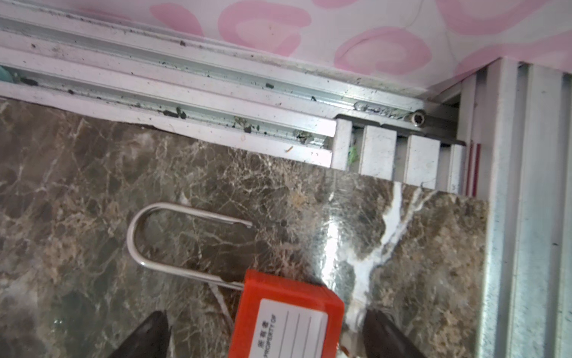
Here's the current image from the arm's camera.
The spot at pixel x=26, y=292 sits eleven centimetres from the camera.
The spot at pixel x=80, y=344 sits eleven centimetres from the camera.
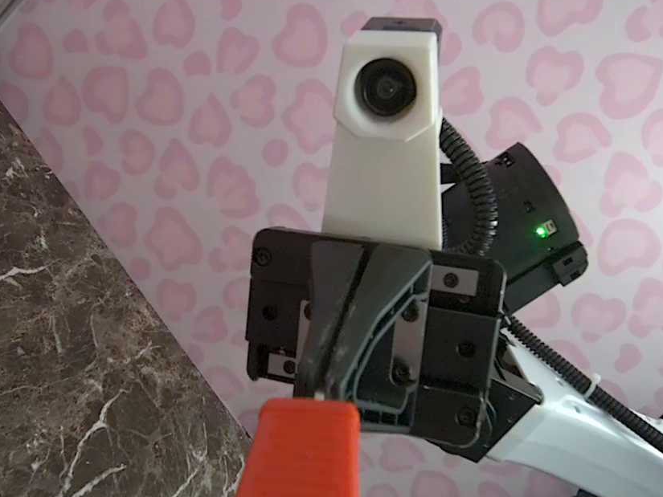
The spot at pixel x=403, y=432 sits twenty centimetres from the camera.
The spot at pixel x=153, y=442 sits fifty-eight centimetres from the camera.
